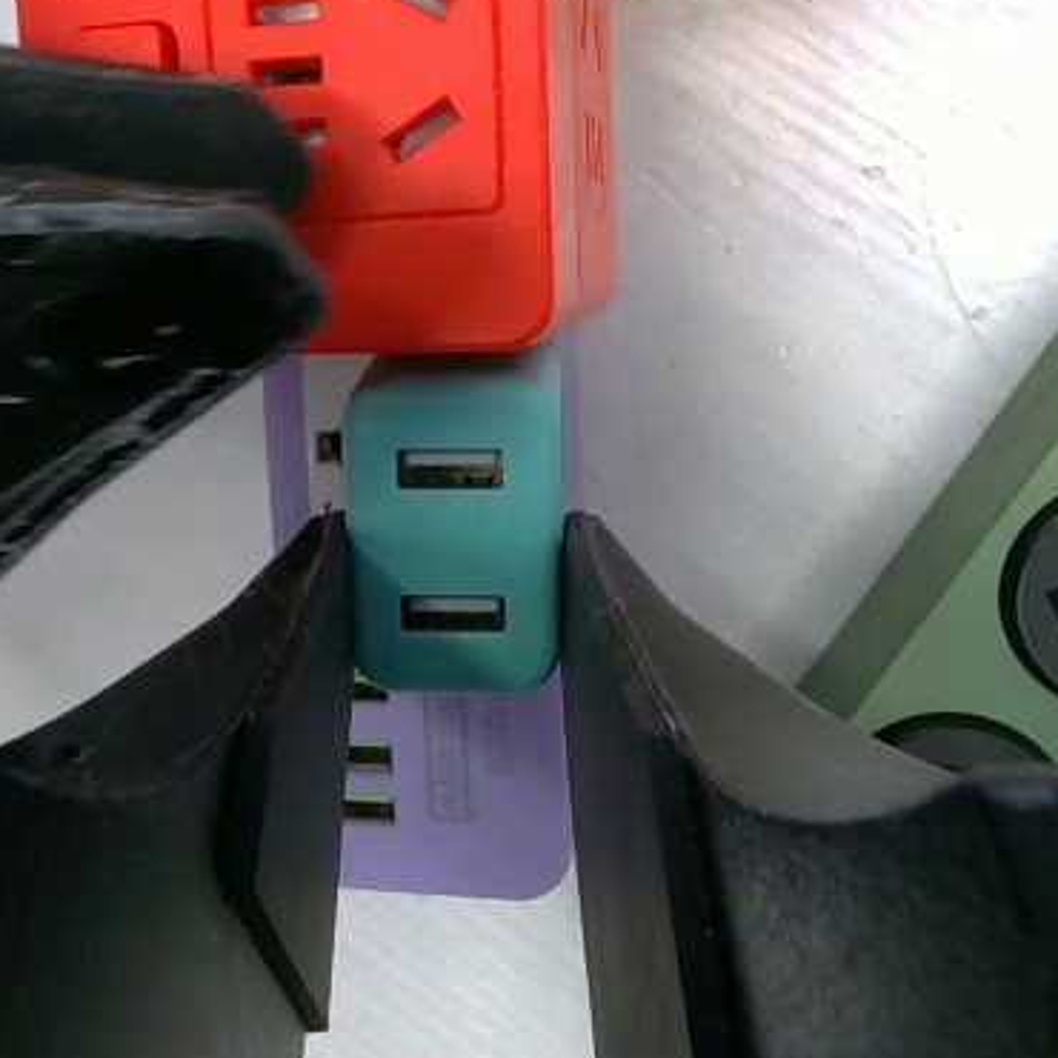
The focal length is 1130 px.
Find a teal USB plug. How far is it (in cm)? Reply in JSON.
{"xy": [450, 436], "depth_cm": 13.2}
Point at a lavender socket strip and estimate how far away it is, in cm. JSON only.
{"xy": [481, 827], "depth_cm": 17.6}
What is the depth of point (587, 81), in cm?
13.6
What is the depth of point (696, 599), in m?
0.21
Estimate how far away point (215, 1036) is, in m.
0.07
